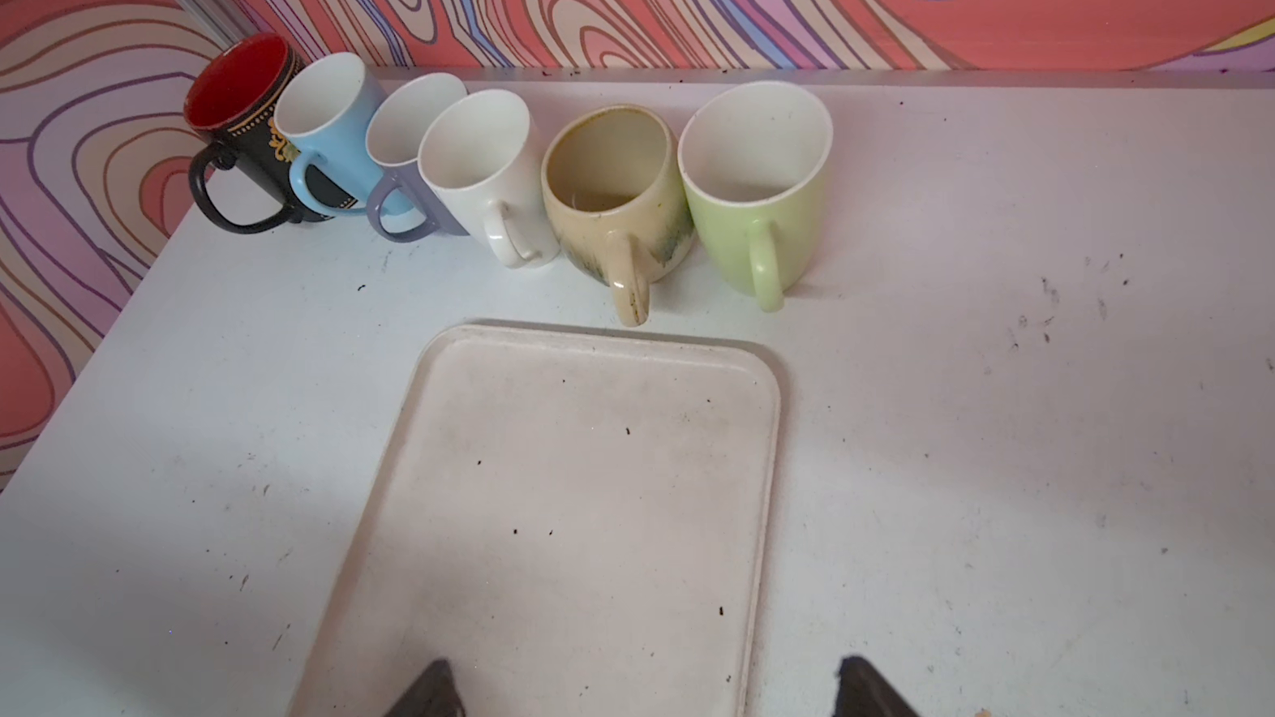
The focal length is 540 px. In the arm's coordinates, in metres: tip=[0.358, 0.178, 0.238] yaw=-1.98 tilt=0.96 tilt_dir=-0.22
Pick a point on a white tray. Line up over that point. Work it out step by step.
White tray: at (557, 550)
Spot straight below the gripper: (741, 678)
Error right in the image ~ -0.108 m
Error up in the image ~ 0.068 m
Image right, in the arm's axes = (cos(yaw), sin(yaw)) = (cos(-1.98), sin(-1.98)) = (-0.398, -0.917)
Image up, in the arm's axes = (-sin(yaw), cos(yaw)) = (0.917, -0.398)
Move = error right * image right + error up * image up = -0.108 * (-0.398, -0.917) + 0.068 * (0.917, -0.398) = (0.105, 0.072) m
Target = tip + move = (0.358, 0.178) + (0.105, 0.072) = (0.463, 0.250) m
Distance to move = sqrt(0.105**2 + 0.072**2) = 0.127 m
Lined up before moving (within 0.02 m)? 0.127 >= 0.02, so no
